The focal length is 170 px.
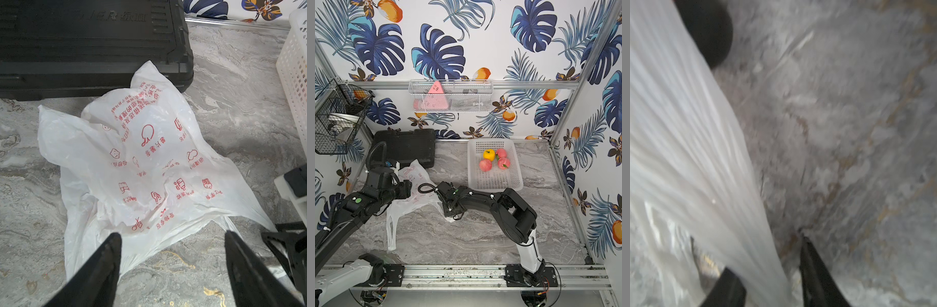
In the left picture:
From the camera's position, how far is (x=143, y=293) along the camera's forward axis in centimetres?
26.3

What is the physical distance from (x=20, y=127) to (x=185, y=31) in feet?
1.14

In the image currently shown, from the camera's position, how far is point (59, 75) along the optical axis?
29.7 centimetres

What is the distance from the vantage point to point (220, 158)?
280 millimetres

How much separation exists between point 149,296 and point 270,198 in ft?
0.83

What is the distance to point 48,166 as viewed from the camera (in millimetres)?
320

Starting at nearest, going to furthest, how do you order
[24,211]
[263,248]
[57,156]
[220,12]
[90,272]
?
[90,272] < [57,156] < [263,248] < [24,211] < [220,12]

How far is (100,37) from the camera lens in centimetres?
30.5

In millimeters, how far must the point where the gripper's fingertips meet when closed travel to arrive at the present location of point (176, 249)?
208

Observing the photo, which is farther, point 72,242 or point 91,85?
point 91,85

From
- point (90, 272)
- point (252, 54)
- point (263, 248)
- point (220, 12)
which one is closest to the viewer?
point (90, 272)

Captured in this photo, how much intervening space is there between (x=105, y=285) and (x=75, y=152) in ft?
0.64

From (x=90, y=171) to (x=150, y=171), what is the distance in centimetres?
8.1

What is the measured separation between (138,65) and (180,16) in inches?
5.66

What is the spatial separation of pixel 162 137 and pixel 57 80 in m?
0.20

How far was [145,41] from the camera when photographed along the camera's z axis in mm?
305

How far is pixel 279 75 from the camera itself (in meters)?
0.38

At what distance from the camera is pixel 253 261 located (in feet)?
0.22

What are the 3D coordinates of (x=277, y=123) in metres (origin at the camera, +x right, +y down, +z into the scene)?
(0.273, -0.062, 0.346)

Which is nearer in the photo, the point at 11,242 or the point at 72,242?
the point at 72,242

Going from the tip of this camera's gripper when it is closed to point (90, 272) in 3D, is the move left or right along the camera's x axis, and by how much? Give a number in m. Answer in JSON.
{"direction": "left", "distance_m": 0.036}

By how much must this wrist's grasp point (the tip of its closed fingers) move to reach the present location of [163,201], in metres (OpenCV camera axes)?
(0.004, 0.018, 0.153)

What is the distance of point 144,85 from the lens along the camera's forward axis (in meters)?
0.24

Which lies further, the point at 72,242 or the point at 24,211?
the point at 24,211

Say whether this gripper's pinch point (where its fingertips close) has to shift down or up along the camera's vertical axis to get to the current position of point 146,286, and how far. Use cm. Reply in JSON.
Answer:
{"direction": "down", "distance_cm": 13.6}

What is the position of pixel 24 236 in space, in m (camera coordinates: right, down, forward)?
(-0.188, 0.115, 0.289)

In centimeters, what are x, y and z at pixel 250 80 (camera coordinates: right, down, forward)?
(23.1, -16.3, 37.6)
